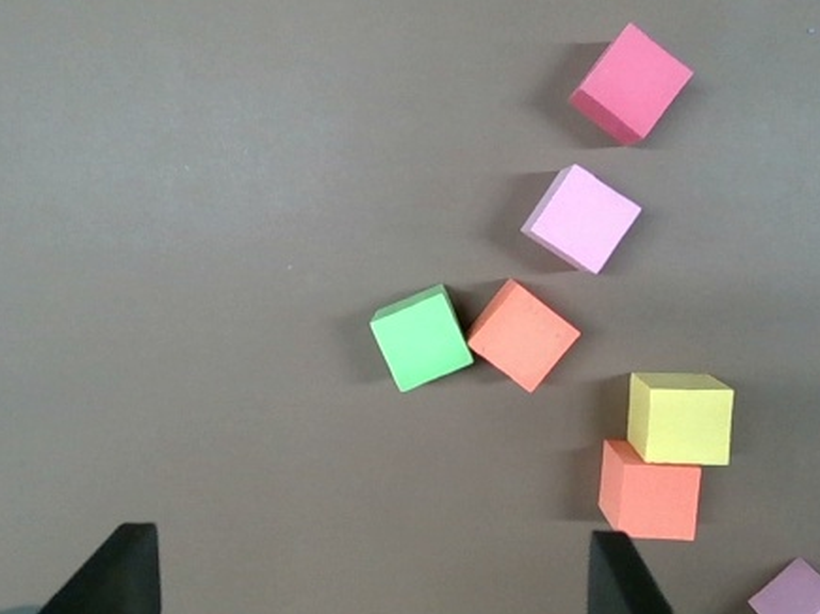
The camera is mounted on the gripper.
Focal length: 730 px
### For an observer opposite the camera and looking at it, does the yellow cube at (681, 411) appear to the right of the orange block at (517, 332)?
no

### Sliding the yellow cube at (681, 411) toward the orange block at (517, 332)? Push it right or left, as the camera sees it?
left

